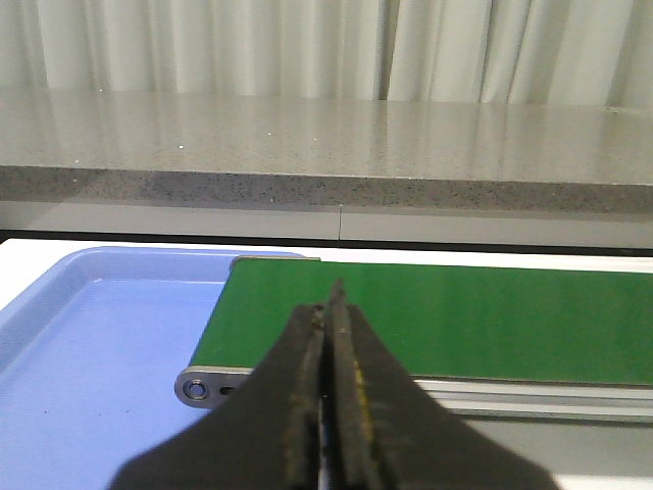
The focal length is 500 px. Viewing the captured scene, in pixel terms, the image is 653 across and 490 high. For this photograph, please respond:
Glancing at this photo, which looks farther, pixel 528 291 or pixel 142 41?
pixel 142 41

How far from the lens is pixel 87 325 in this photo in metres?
0.455

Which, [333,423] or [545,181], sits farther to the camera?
[545,181]

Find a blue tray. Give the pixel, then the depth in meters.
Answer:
(93, 357), 0.412 meters

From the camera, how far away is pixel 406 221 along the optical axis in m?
0.620

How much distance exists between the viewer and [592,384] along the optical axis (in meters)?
0.305

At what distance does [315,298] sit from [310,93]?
0.839 m

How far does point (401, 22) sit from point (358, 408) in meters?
1.111

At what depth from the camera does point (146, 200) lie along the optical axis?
2.007 ft

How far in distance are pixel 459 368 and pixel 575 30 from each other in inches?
41.38

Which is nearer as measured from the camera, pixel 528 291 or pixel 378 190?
pixel 528 291

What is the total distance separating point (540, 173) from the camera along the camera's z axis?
0.619 metres

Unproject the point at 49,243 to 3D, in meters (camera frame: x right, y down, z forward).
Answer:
(-0.335, 0.026, 0.609)

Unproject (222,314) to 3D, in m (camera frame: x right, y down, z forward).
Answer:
(-0.076, 0.067, 0.362)

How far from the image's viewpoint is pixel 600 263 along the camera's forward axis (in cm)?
59.9

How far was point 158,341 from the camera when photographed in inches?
17.15

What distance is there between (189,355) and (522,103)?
99.1 centimetres

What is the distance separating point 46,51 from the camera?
110.0 centimetres
